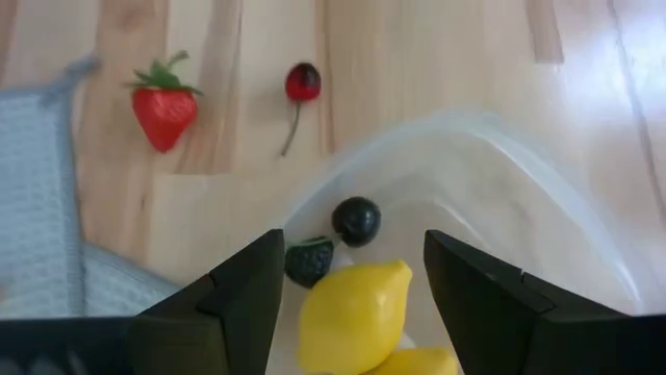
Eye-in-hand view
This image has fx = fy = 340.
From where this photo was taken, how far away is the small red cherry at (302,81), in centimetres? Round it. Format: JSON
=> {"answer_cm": 19}
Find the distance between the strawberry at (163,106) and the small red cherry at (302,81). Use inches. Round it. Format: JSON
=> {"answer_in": 3}
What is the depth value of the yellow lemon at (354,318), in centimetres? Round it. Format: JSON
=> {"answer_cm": 14}
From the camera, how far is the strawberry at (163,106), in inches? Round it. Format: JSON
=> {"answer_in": 7}
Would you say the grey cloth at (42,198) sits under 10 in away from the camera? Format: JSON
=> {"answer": true}
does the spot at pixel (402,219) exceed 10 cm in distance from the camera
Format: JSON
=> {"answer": true}
